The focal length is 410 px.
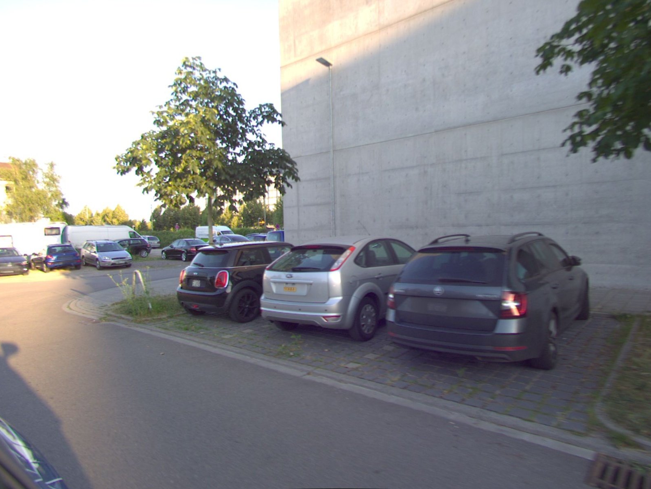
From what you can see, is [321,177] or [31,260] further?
[31,260]

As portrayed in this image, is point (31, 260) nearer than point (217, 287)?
No

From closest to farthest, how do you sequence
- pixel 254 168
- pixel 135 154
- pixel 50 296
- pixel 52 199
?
pixel 135 154, pixel 254 168, pixel 50 296, pixel 52 199

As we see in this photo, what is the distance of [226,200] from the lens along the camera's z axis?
9182mm

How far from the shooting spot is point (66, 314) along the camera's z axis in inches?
374

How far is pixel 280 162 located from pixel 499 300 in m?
7.41

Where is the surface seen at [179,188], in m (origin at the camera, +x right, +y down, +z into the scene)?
(-3.12, -1.16, 8.83)

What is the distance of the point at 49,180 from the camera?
181ft

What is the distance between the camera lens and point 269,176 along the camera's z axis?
35.0ft

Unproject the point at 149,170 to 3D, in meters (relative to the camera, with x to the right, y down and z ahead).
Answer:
(-3.85, -1.57, 9.08)

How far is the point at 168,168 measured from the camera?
30.1 ft

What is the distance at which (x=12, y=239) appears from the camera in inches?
980

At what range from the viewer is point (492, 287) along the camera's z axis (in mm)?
3831

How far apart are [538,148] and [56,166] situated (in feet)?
201

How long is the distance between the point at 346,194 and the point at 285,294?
27.8ft

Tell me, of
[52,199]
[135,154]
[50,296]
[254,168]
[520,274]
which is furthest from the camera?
[52,199]

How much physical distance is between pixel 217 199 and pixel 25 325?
4.32 metres

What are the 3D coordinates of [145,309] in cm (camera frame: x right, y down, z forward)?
(-372, 132, 859)

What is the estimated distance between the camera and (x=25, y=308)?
1079 cm

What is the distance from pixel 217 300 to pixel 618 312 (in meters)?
6.72

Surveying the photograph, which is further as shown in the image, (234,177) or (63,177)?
(63,177)

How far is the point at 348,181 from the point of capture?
45.2 feet

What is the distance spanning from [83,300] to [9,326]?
369cm
